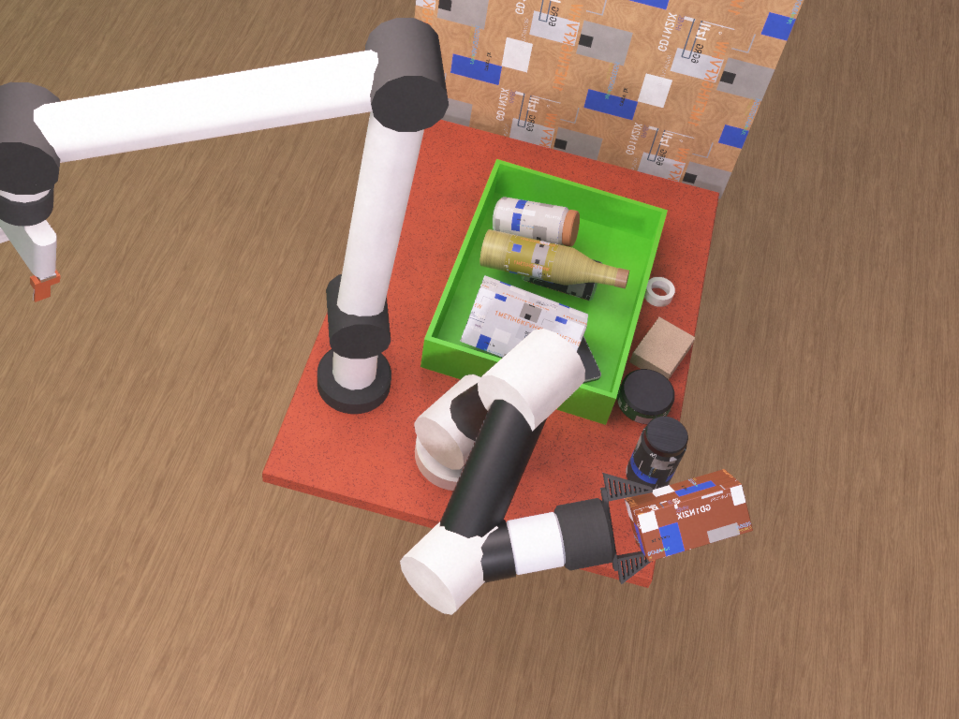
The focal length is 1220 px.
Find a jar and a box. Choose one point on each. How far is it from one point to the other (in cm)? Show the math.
Jar: pixel (537, 221), depth ≈ 194.5 cm
Box: pixel (662, 348), depth ≈ 193.3 cm
Gap across the image ≈ 28.4 cm
Depth gap = 194.5 - 193.3 = 1.2 cm
Distance = sqrt(gap across the image^2 + depth gap^2) = sqrt(28.4^2 + 1.2^2) = 28.4 cm
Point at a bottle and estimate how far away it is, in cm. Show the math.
Pixel: (546, 261)
Edge pixels: (482, 247), (628, 279)
Apparent size = sqrt((628 - 482)^2 + (279 - 247)^2) = 149 px
Real size ≈ 23.2 cm
Distance = focal length * real size / apparent size = 1220 * 23.2 / 149 = 190.0 cm
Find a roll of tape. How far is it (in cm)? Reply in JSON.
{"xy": [663, 286], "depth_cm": 203.2}
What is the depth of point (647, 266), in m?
1.965
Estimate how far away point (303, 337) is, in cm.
299.3
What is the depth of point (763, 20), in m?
1.905
